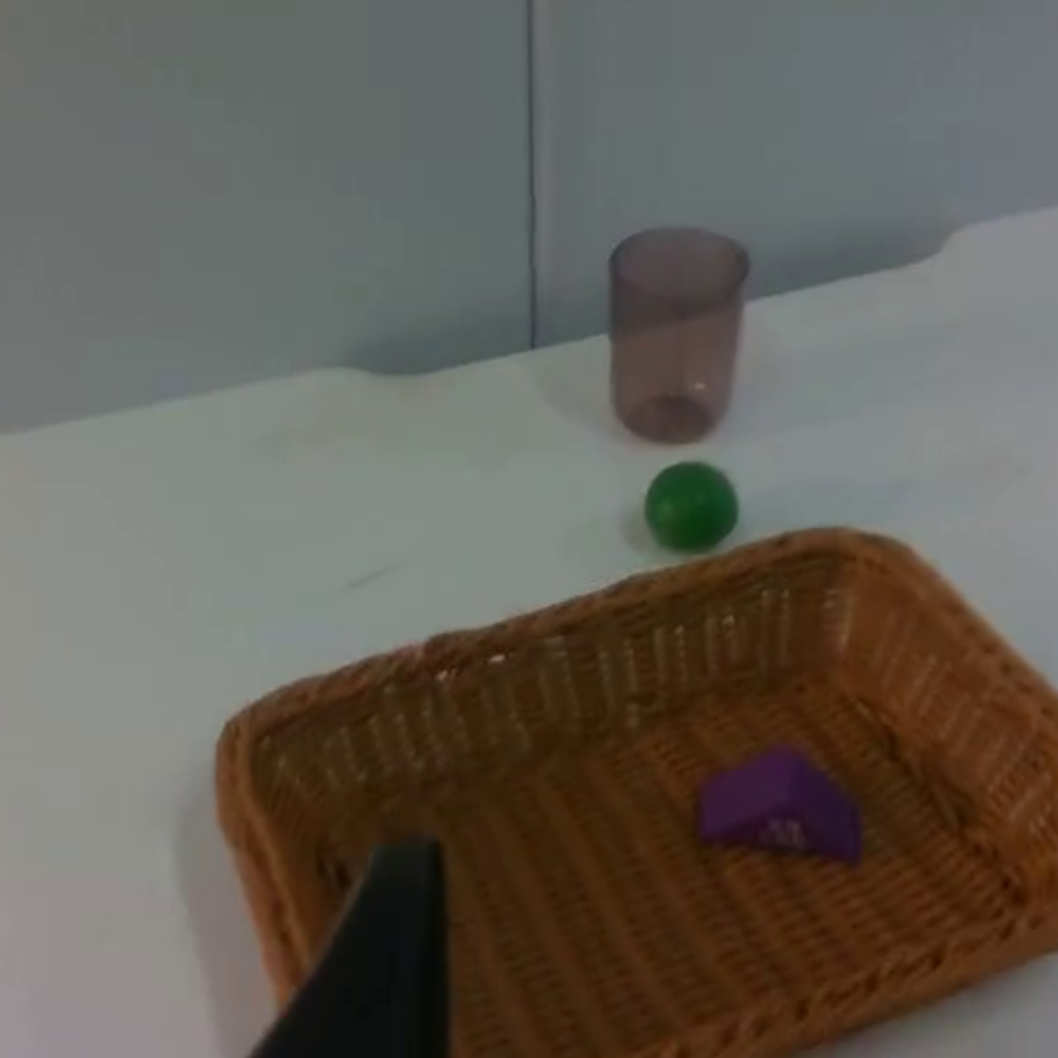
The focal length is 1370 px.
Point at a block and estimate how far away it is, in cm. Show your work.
Pixel: (780, 805)
Edges: (703, 788), (861, 810)
Apparent size = √((861 - 703)² + (810 - 788)²) = 160 px
True size ≈ 6.0 cm
Distance = focal length · true size / apparent size = 1370 · 6.0 / 160 = 51.4 cm
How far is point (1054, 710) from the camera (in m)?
0.50
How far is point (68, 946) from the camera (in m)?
0.53
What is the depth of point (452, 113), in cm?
75.9
